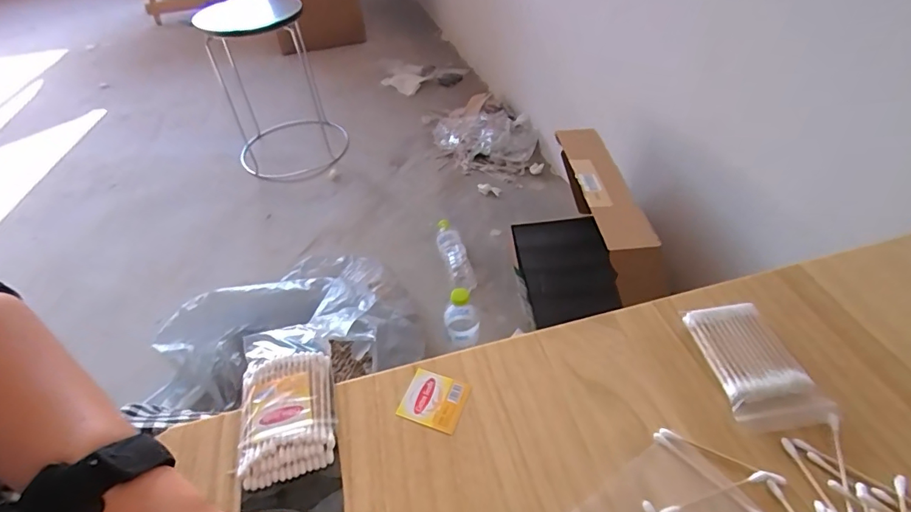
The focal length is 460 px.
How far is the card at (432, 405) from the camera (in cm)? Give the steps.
Opposite edges: (406, 389), (461, 411)
Physical size ≈ 4.2 cm
Size in pixels = √((461 − 406)² + (411 − 389)²) = 59 px
Distance from the camera = focal length × physical size / size in pixels = 460 × 4.2 / 59 = 32.7 cm
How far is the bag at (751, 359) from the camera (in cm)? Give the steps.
Opposite edges: (699, 309), (797, 428)
Physical size ≈ 10.8 cm
Size in pixels = √((797 − 699)² + (428 − 309)²) = 154 px
Distance from the camera = focal length × physical size / size in pixels = 460 × 10.8 / 154 = 32.3 cm
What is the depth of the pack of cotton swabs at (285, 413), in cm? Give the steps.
Opposite edges: (284, 356), (284, 481)
Physical size ≈ 8.7 cm
Size in pixels = 481 − 356 = 125 px
Distance from the camera = focal length × physical size / size in pixels = 460 × 8.7 / 125 = 32.0 cm
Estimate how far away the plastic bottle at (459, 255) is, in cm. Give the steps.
Opposite edges: (440, 220), (471, 292)
Physical size ≈ 19.4 cm
Size in pixels = √((471 − 440)² + (292 − 220)²) = 78 px
Distance from the camera = focal length × physical size / size in pixels = 460 × 19.4 / 78 = 114.4 cm
